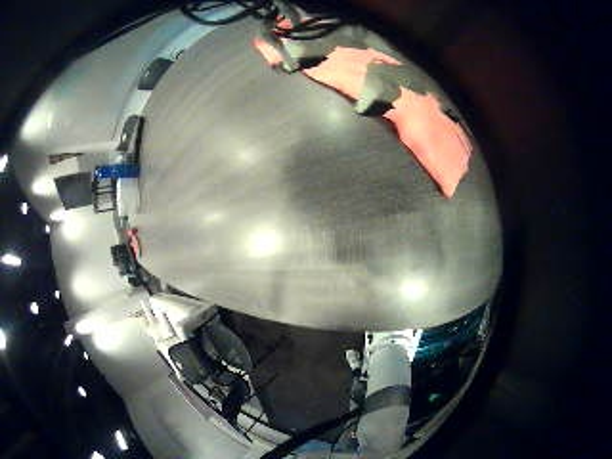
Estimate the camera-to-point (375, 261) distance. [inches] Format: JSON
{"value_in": 5.4}
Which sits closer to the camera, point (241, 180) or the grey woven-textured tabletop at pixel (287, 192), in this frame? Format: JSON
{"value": "grey woven-textured tabletop at pixel (287, 192)"}
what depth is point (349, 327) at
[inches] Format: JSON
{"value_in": 6.7}
